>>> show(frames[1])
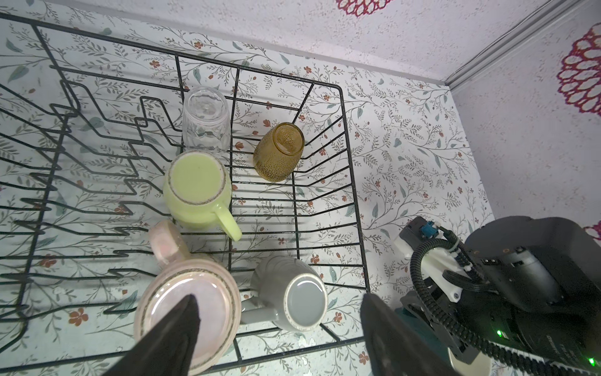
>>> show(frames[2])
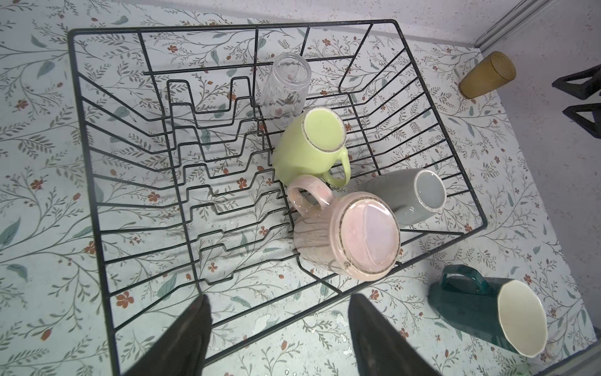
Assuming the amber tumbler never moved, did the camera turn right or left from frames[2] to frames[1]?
right

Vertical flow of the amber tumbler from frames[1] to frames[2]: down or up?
up

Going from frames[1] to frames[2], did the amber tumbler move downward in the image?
no

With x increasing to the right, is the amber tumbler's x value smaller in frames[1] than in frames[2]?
yes

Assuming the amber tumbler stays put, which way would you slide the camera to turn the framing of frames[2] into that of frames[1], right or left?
right

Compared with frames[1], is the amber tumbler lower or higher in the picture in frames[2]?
higher

